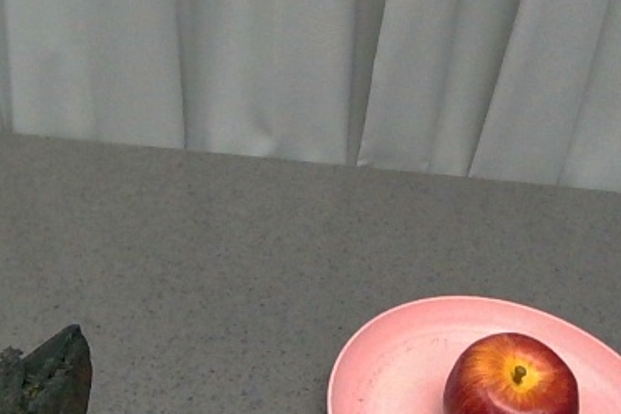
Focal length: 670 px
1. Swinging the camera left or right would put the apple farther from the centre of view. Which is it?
left
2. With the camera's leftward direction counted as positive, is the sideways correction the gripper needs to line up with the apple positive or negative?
negative
